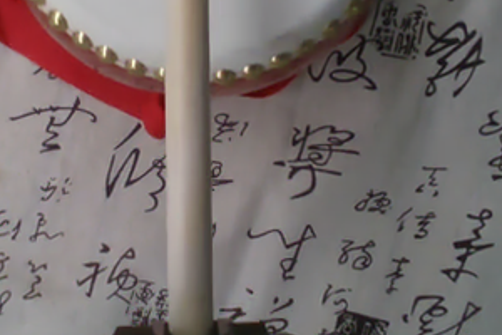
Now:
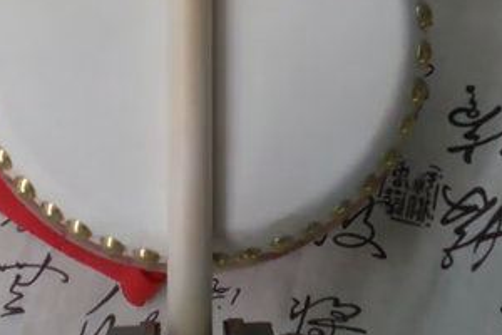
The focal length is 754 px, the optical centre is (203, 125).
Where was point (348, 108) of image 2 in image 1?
out of view
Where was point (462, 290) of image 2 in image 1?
[445, 114]
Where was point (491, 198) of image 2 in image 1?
[471, 31]
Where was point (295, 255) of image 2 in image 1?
[295, 89]
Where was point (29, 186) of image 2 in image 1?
[62, 18]
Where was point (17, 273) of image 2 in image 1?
[51, 115]
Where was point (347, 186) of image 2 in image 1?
[336, 7]
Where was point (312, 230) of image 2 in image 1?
[306, 47]
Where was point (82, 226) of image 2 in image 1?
[110, 51]
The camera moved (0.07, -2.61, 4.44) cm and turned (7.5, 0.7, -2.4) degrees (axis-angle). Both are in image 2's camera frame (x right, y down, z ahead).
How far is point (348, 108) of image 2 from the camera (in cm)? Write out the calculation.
Match in image 1: out of view, so can't triangulate
Estimated depth ~ 25.3 cm
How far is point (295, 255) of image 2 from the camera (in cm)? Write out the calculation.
Match in image 1: (295, 89)
Lens distortion: small
Corrected for the turn = (295, 89) rotated by (-7.5, -0.7, 2.4) degrees = (285, 192)
Shift in y = 192 - 255 = -63 px
Pixels from centre = 192 - 125 = 67 px
Depth = (focal length * move down - pixels from centre * move ahead) / shift = (754 * (-2.61) - 67 * 4.44) / (-63) = (-1967.94 - 297.48) / (-63) = -2265.42 / (-63) = 36.0 cm
